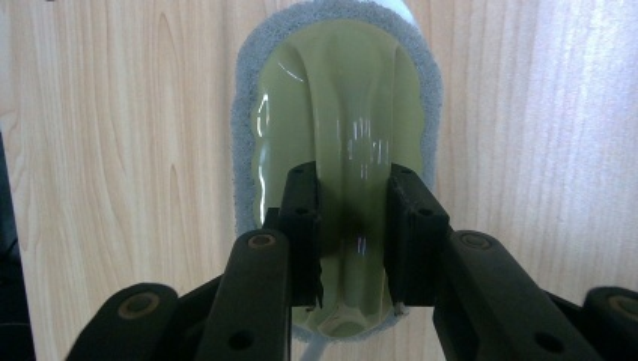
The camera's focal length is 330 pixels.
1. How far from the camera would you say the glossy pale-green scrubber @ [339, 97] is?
roughly 91 mm
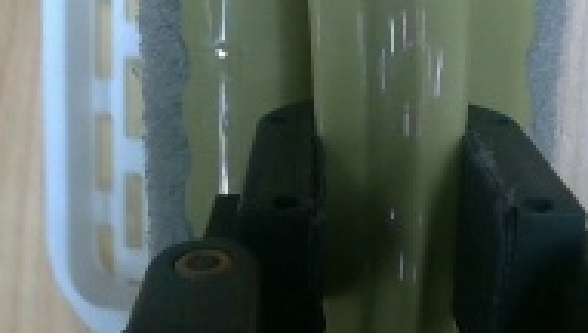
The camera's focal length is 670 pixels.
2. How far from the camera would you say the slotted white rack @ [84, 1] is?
roughly 182 mm
